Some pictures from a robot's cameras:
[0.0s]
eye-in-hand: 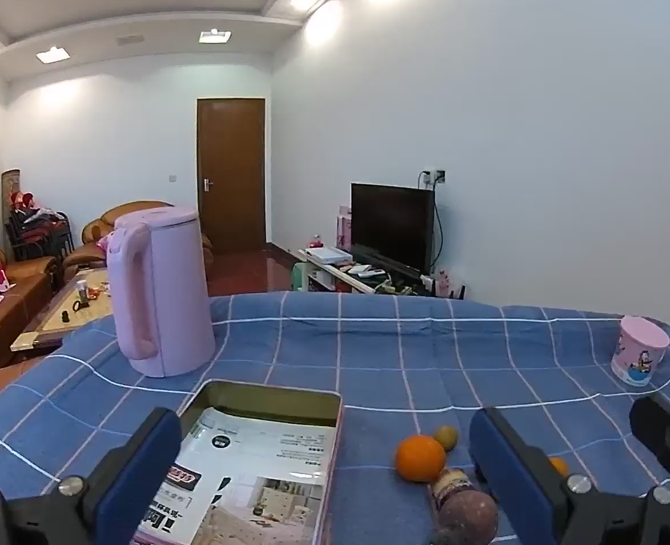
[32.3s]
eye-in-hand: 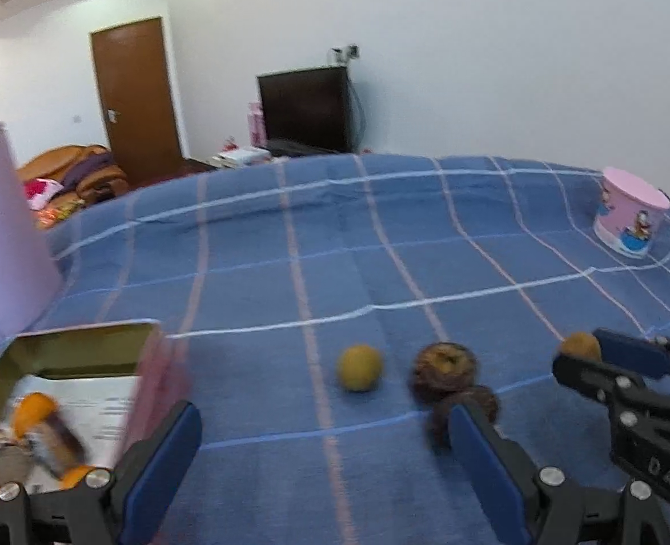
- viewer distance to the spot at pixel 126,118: 3.26 meters.
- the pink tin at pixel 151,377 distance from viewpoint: 0.15 meters.
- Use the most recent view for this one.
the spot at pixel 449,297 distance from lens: 0.26 meters.
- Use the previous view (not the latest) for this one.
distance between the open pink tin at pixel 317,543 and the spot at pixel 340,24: 3.23 meters.
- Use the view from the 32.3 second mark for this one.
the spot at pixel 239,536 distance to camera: 0.12 meters.
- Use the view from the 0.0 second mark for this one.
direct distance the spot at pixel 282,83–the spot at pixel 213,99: 0.90 meters.
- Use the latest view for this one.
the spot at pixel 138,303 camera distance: 0.27 meters.
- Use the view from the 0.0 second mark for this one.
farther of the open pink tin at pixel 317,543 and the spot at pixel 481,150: The spot at pixel 481,150.
